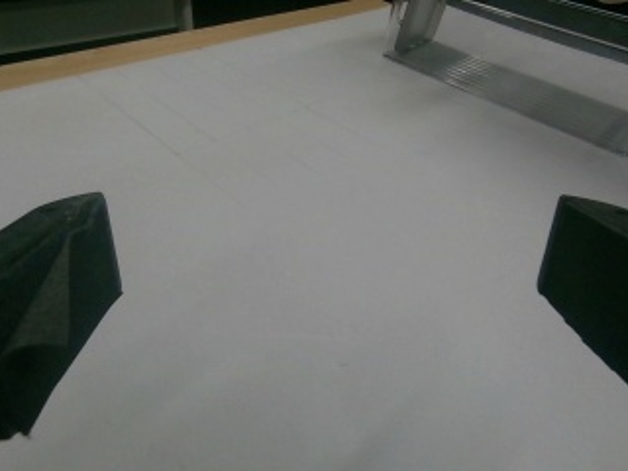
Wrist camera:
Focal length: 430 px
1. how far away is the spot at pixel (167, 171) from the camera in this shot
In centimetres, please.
27.3 cm.
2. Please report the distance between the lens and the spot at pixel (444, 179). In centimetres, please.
29.8 cm.
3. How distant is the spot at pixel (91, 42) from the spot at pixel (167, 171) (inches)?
65.4 in.
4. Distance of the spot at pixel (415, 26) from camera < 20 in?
Yes.
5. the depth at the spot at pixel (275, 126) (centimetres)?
32.9 cm.
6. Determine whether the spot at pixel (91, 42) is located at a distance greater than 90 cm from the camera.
Yes.
